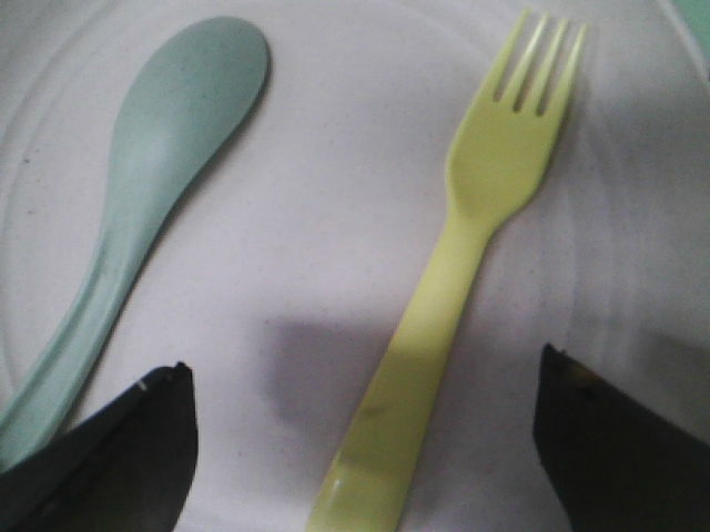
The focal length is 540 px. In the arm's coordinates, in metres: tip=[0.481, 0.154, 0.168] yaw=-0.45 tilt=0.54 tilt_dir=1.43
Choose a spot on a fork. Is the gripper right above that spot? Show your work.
Fork: pixel (467, 277)
Going straight down, the gripper lands at: (384, 389)
Error right in the picture ≈ 0.023 m
Error up in the picture ≈ 0.029 m
Picture right, in the arm's axes = (cos(yaw), sin(yaw)) = (cos(-0.45), sin(-0.45)) = (0.900, -0.435)
Picture up, in the arm's axes = (-sin(yaw), cos(yaw)) = (0.435, 0.900)
Move = error right × picture right + error up × picture up = 0.023 × (0.900, -0.435) + 0.029 × (0.435, 0.900) = (0.033, 0.016) m
Goal = tip + move = (0.481, 0.154) + (0.033, 0.016) = (0.514, 0.170) m
Length of the move = √(0.033² + 0.016²) = 0.037 m
Lined up (within 0.02 m)? 0.037 ≥ 0.02, so no
